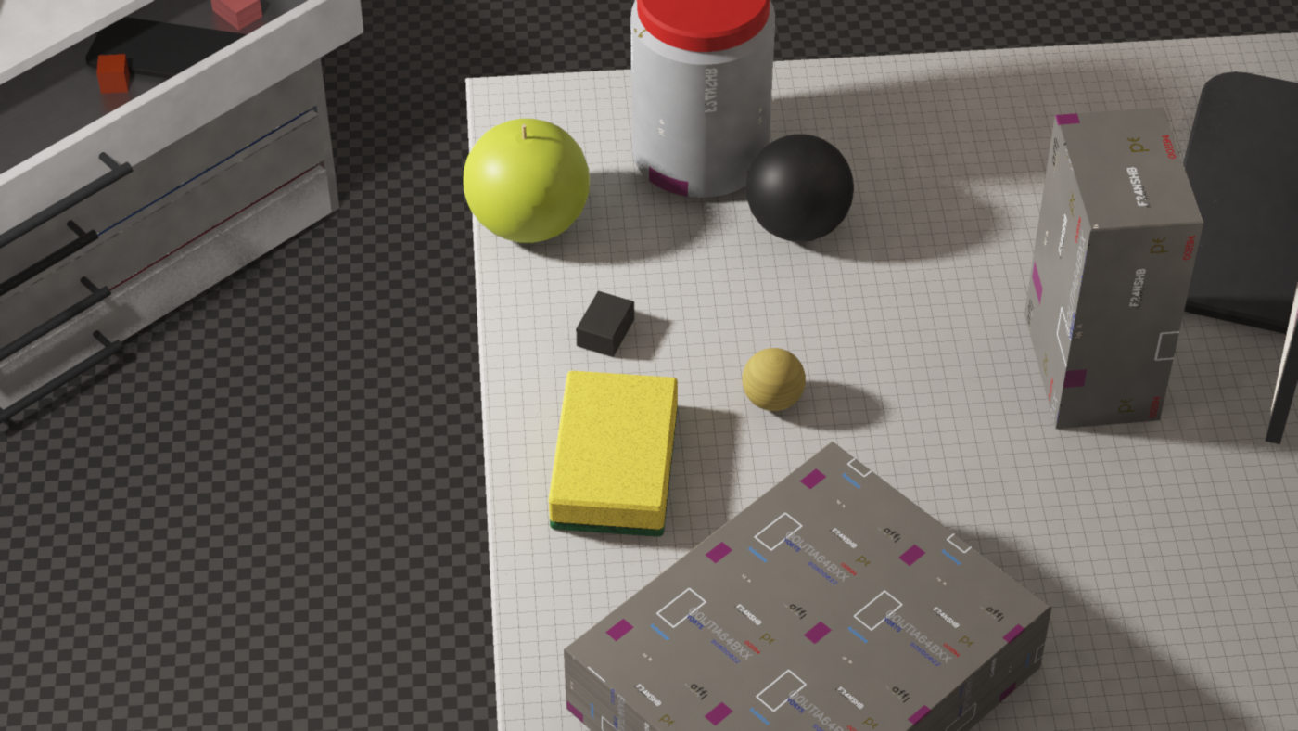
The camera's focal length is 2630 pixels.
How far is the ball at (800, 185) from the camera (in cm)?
162.2
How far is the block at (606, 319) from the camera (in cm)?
162.2
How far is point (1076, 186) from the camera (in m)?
1.438
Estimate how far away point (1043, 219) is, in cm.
152.6
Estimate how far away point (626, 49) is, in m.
3.136
